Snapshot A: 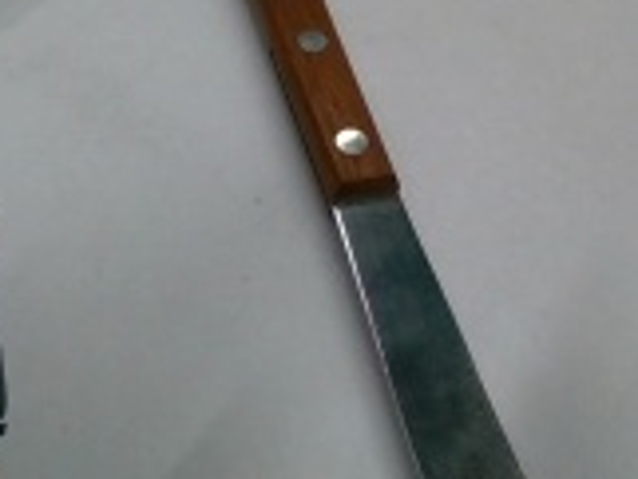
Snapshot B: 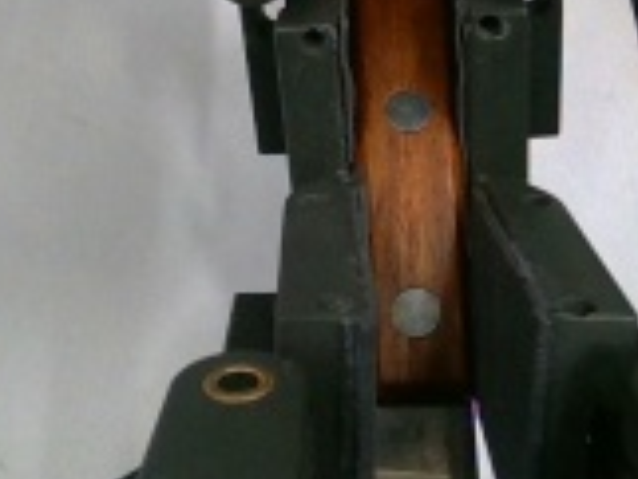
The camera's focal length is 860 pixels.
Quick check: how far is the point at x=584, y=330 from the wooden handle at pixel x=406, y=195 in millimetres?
about 29 mm
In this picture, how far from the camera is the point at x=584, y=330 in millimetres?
about 69 mm
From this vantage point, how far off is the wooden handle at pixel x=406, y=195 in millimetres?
about 93 mm
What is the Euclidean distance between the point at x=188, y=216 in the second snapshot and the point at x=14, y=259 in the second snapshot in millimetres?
about 31 mm
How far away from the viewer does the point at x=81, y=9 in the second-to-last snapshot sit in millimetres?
about 182 mm
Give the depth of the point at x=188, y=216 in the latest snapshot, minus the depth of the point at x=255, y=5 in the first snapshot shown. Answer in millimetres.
-27 mm
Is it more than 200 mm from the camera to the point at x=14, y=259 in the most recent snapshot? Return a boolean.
false
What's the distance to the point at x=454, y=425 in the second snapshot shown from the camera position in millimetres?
about 86 mm
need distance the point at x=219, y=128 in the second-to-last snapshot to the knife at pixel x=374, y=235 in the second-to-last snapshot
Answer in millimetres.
about 39 mm
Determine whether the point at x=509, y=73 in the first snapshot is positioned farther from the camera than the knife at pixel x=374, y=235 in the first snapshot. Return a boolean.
true
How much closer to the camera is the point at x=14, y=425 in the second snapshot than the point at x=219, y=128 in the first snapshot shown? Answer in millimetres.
25 mm
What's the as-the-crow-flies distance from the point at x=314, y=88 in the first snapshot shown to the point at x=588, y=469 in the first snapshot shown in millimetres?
about 82 mm
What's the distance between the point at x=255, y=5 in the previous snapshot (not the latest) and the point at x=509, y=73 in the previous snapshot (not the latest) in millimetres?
about 57 mm
